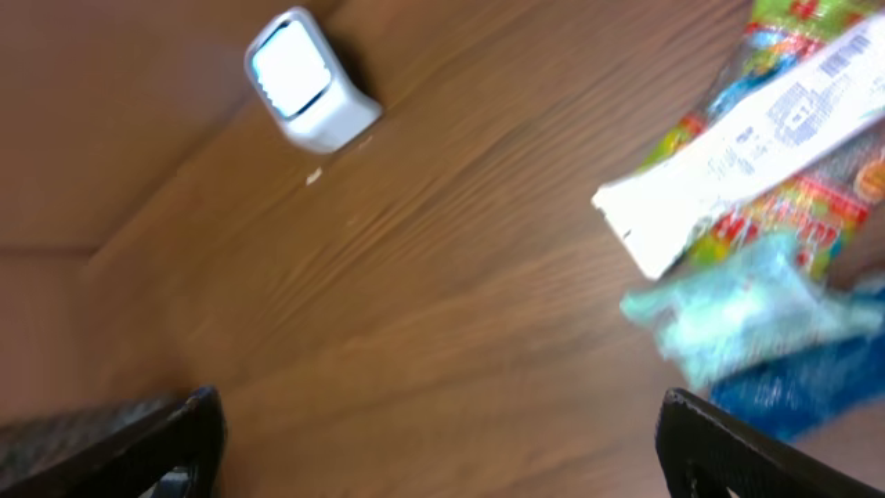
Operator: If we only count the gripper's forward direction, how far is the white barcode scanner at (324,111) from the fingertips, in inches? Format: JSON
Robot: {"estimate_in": 16.1}
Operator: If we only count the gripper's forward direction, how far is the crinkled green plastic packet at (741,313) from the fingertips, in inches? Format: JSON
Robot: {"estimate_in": 6.8}
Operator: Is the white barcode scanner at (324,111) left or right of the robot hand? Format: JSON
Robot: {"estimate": "left"}
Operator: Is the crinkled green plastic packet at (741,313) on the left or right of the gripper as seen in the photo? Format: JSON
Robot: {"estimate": "right"}
